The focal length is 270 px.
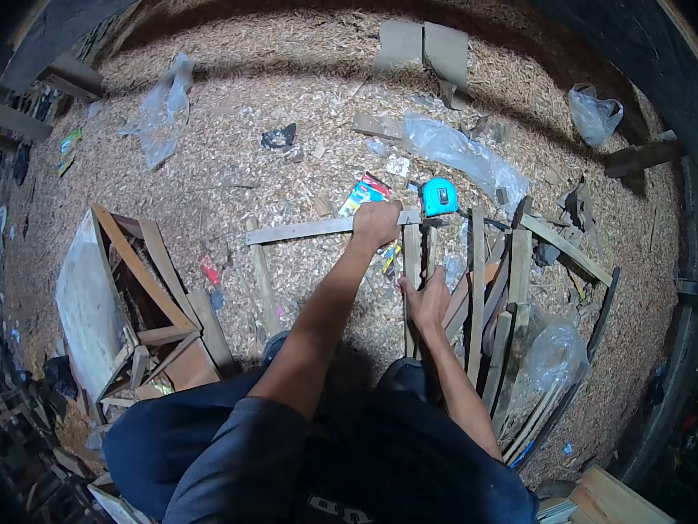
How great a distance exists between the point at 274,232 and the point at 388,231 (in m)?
0.217

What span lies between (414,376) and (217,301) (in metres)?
0.466

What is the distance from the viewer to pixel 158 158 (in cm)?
53.1

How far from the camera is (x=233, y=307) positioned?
1.838ft

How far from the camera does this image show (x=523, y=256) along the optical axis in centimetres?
47.1

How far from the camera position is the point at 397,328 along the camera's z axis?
0.563m

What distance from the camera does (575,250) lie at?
476 mm

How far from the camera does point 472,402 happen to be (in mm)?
350

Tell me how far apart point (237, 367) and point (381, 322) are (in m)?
0.353

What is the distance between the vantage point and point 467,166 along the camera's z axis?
529mm

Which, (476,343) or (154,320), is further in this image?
(154,320)

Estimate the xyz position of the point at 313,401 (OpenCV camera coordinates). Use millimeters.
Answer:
(-36, 137, 238)

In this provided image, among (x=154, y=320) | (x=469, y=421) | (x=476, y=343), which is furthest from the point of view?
(x=154, y=320)

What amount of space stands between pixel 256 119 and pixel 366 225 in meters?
0.368

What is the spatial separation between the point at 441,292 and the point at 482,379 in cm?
25.5

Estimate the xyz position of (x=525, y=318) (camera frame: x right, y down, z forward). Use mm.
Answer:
(354, 114, 448)

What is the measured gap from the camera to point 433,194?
522 millimetres

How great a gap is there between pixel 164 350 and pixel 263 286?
1.027ft

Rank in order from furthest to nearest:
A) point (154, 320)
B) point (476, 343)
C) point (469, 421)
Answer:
1. point (154, 320)
2. point (476, 343)
3. point (469, 421)

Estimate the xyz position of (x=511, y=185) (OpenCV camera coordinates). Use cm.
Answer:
(39.4, -18.7, 54.7)

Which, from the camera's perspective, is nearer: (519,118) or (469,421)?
(469,421)

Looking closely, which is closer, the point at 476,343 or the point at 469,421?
the point at 469,421

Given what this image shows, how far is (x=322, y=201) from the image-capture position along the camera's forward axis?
1.802ft
